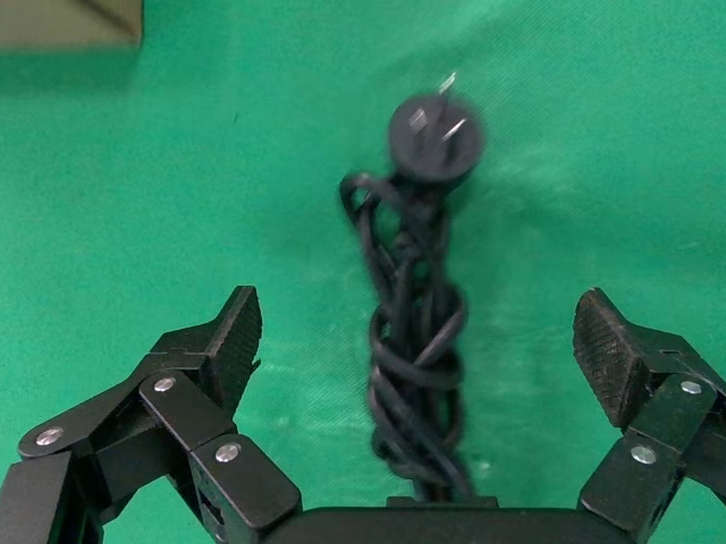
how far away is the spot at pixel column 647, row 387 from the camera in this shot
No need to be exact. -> 11 cm.
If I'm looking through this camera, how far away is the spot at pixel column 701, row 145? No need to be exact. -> 17 cm.
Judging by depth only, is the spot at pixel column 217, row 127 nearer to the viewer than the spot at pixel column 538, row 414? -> No.
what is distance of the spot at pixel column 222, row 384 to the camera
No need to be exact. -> 12 cm.
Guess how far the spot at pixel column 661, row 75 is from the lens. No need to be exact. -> 17 cm.
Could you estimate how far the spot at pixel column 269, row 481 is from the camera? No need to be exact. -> 8 cm.
